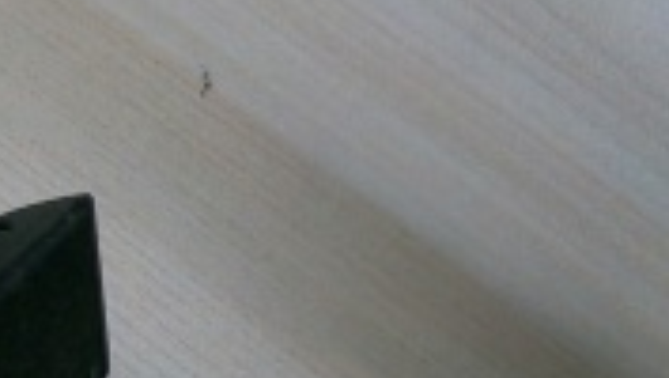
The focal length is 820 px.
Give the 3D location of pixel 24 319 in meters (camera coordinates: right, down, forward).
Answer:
(-0.029, 0.012, 0.079)

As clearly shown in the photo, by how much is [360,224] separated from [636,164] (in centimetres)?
4.9

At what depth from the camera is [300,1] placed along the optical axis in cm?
15.4

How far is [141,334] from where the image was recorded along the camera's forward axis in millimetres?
151

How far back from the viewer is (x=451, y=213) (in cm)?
14.4

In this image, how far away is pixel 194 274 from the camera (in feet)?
0.493

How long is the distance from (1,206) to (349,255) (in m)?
0.067

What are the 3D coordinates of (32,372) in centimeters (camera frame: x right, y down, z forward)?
(-2.9, 1.8, 8.1)

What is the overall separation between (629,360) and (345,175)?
0.191 feet

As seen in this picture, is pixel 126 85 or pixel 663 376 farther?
pixel 126 85

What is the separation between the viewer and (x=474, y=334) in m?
0.140

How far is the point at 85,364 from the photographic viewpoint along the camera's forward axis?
9.4cm

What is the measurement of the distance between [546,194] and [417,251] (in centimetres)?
2.4

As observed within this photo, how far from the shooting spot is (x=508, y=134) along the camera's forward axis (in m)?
0.144

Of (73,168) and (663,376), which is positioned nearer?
(663,376)

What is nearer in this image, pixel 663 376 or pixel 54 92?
pixel 663 376

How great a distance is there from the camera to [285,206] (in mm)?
149

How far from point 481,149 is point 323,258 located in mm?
34

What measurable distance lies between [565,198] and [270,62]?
0.059 metres

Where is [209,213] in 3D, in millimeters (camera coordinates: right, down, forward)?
(-22, 4, 151)

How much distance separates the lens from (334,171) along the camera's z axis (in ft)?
0.487
